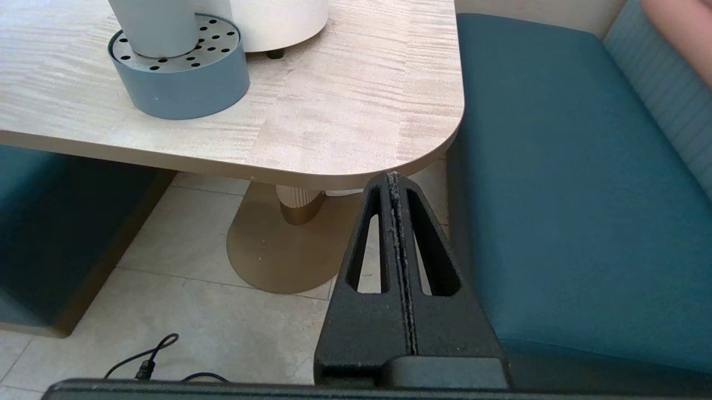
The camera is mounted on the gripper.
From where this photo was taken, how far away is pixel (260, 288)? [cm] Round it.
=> Pixel (260, 288) lies at roughly 91 centimetres from the camera.
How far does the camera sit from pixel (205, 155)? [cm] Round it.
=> From the viewpoint of this photo, pixel (205, 155) is 35 centimetres away.
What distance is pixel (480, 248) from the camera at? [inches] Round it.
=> Relative to the camera, pixel (480, 248) sits at a depth of 24 inches.
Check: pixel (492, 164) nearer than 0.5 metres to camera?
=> No
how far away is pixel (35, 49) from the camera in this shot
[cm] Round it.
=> Relative to the camera, pixel (35, 49) sits at a depth of 46 centimetres.
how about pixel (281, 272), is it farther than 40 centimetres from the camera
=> Yes
